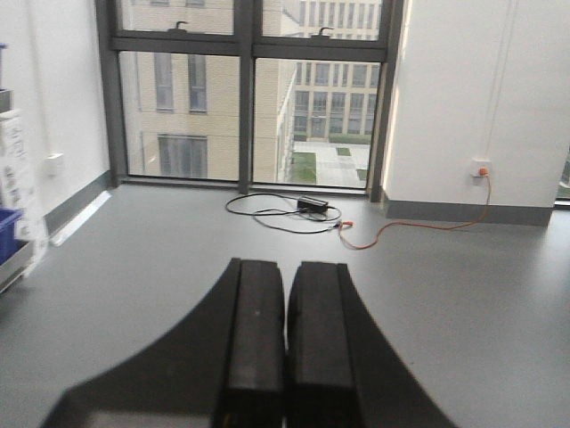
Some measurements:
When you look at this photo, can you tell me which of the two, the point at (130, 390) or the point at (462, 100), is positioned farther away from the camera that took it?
The point at (462, 100)
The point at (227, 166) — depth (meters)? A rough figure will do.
Roughly 2.8 m
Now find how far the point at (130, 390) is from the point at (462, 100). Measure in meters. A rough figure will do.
Roughly 2.6 m
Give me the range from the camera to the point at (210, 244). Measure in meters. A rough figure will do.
Roughly 2.2 m
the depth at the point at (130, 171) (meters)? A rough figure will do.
Roughly 2.9 m
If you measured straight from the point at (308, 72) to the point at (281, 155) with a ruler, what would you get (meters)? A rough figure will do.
Roughly 0.5 m
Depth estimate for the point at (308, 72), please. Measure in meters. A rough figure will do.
Roughly 2.7 m
